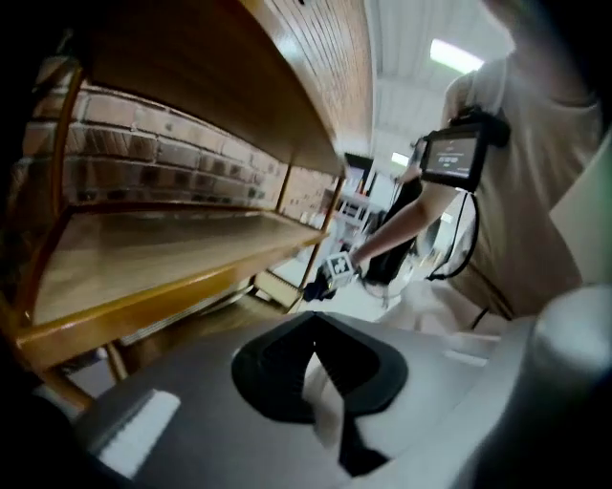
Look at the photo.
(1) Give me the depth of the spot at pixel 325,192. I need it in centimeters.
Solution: Somewhere near 140.2 cm.
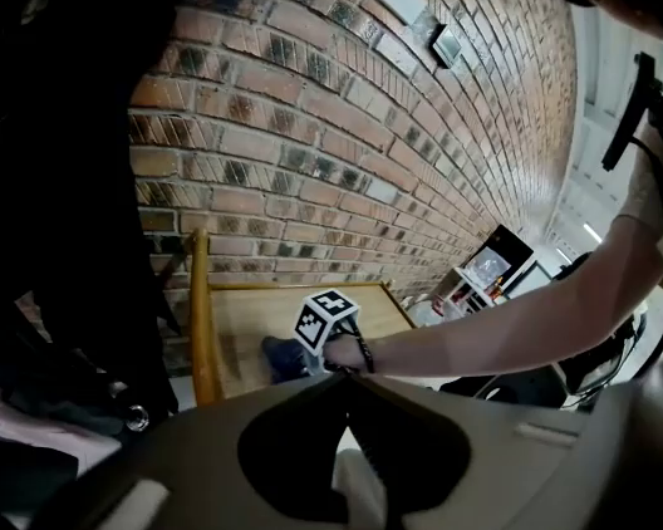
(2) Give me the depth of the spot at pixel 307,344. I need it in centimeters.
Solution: Somewhere near 28.7 cm.
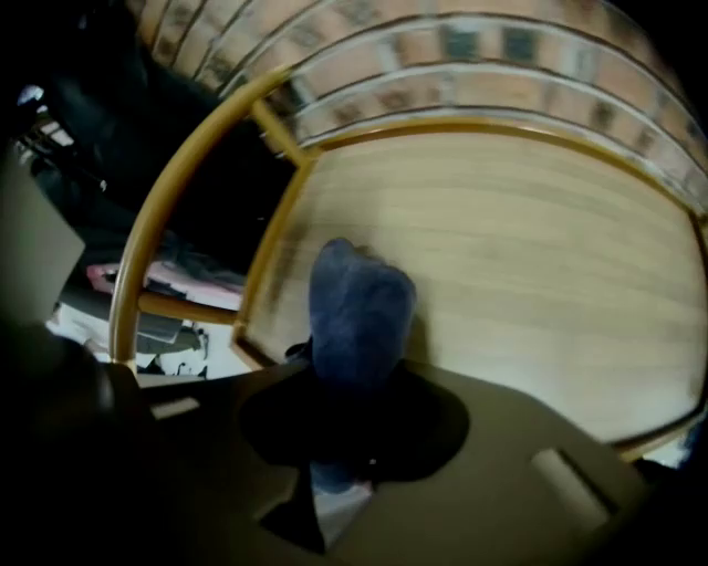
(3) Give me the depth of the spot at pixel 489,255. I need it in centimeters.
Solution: Somewhere near 7.9 cm.
